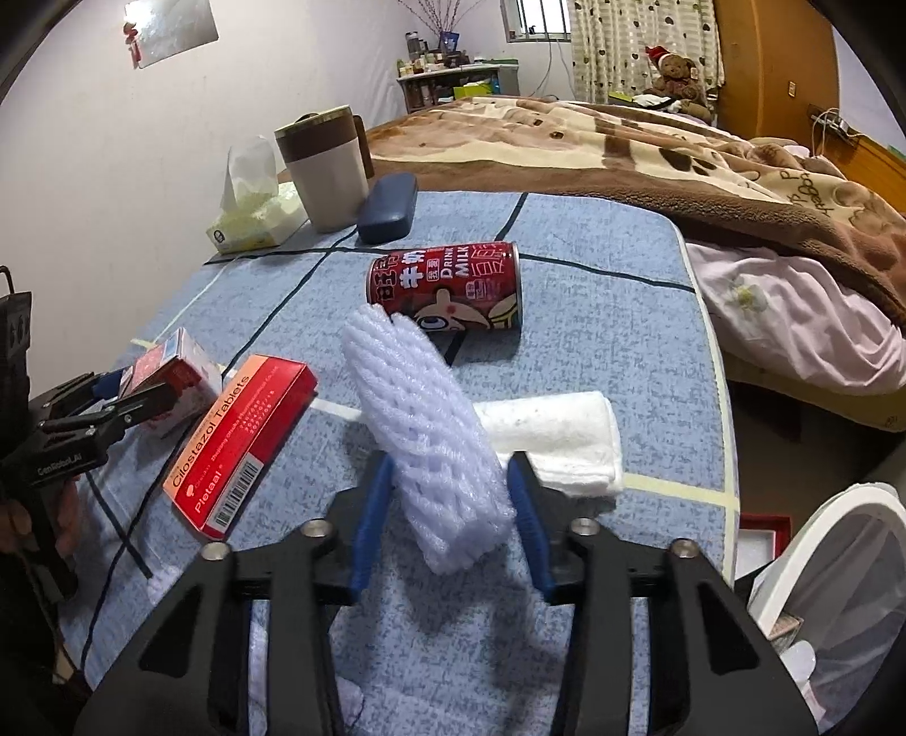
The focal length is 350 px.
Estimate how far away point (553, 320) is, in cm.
20.4
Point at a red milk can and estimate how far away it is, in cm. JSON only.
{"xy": [447, 279], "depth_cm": 18.0}
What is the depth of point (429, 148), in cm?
68.9
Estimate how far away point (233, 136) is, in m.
0.979
